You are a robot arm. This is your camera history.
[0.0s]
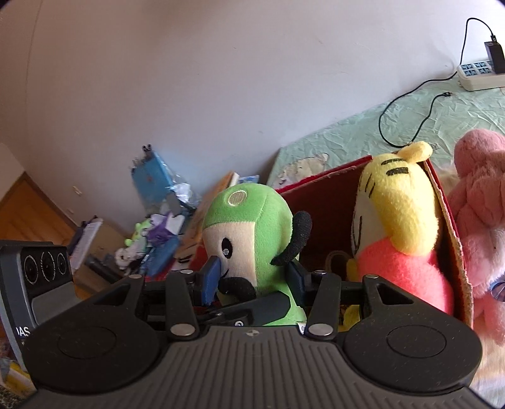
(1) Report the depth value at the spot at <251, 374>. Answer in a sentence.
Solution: Measured from the camera, the spot at <251, 374> is 1.7 inches away.
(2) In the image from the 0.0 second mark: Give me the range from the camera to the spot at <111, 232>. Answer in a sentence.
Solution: The distance between the lens and the spot at <111, 232> is 43.5 inches.
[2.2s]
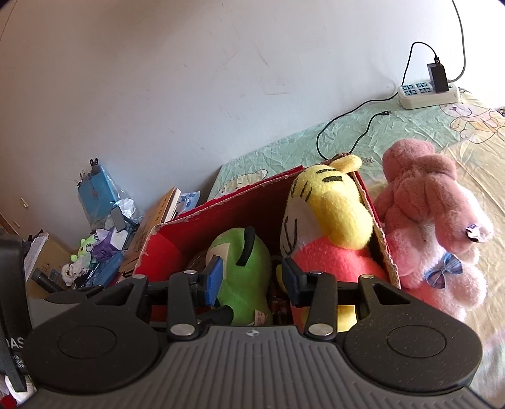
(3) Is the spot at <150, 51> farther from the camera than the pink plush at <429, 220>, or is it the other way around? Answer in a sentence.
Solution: Checking the spot at <150, 51> against the pink plush at <429, 220>, the farther from the camera turns out to be the spot at <150, 51>.
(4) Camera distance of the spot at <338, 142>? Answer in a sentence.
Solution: The distance between the lens and the spot at <338, 142> is 19.7 inches.
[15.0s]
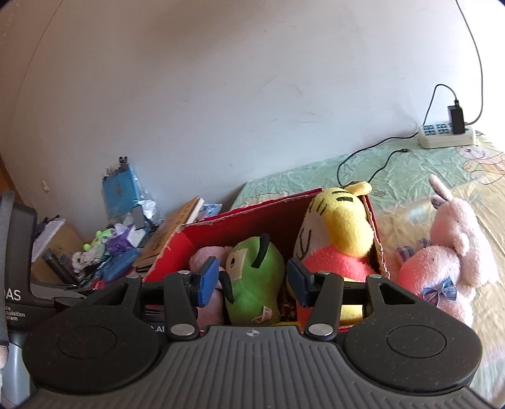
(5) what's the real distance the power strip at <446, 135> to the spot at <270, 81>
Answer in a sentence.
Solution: In the real scene, the power strip at <446, 135> and the spot at <270, 81> are separated by 19.4 inches, point to point.
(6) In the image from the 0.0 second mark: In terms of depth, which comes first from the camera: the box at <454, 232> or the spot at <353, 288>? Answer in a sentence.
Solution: The nearer to the camera, of the box at <454, 232> and the spot at <353, 288>, is the spot at <353, 288>.
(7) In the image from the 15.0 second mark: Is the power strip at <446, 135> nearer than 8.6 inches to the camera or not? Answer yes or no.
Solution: No.
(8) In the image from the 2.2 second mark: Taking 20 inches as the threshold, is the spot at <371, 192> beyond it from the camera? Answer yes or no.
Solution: No.
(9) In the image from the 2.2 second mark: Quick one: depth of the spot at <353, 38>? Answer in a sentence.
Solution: The camera sees the spot at <353, 38> at a depth of 17.5 inches.
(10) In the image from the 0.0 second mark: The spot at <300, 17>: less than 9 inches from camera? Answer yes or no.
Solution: No.
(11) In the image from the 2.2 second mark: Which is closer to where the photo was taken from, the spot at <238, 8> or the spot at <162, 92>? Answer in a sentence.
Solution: Comparing how far the spot at <238, 8> and the spot at <162, 92> are from the camera, the nearer is the spot at <238, 8>.
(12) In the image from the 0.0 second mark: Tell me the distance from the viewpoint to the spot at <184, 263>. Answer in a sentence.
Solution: The range from the camera to the spot at <184, 263> is 23.7 inches.
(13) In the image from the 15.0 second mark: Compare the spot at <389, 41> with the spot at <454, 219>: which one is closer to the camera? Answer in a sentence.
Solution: Of the two, the spot at <389, 41> and the spot at <454, 219>, the one nearest the camera is the spot at <454, 219>.
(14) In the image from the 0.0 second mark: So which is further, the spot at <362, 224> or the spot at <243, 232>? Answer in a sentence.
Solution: Ranking the spot at <362, 224> and the spot at <243, 232> by depth, the farther comes out as the spot at <362, 224>.
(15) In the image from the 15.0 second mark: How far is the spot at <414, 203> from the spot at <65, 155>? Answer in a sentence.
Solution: From the spot at <414, 203> to the spot at <65, 155> it is 57.6 inches.
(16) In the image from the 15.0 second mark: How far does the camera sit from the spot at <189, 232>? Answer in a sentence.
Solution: The distance between the camera and the spot at <189, 232> comes out to 14.8 inches.
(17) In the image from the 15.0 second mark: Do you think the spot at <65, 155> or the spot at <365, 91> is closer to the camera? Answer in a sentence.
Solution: Between the spot at <65, 155> and the spot at <365, 91>, the one closer to the camera is the spot at <365, 91>.
